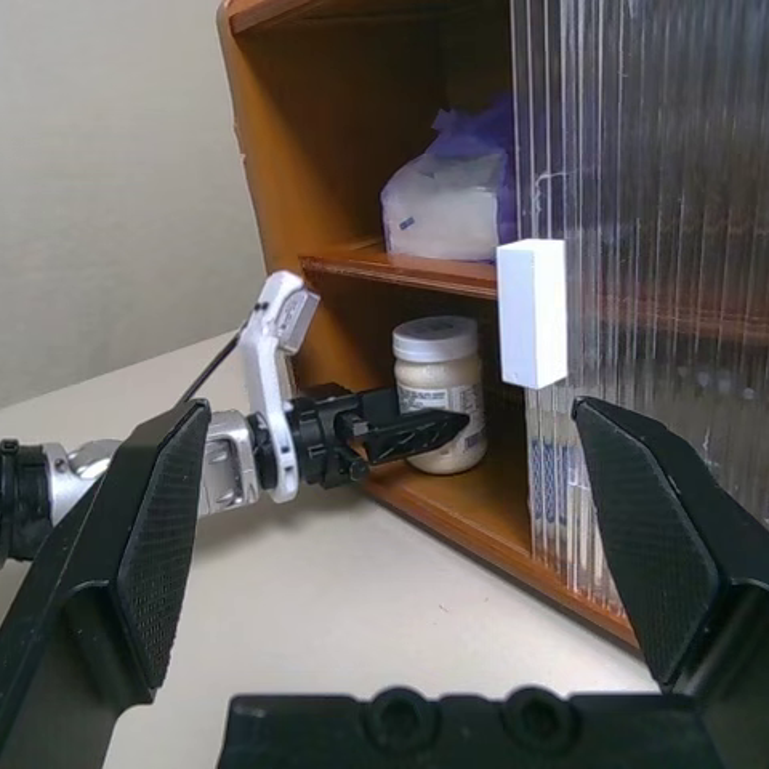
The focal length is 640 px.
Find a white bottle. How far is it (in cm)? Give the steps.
Pixel: (436, 348)
Edge pixels: (400, 398), (481, 391)
Span in the image = sqrt((481 - 400)^2 + (398 - 391)^2) = 81 px
Actual span: about 5.0 cm
Distance = focal length * actual span / span in the image = 640 * 5.0 / 81 = 39.5 cm
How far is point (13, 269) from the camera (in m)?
0.907
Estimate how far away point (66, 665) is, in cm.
6.5
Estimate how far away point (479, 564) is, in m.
0.353
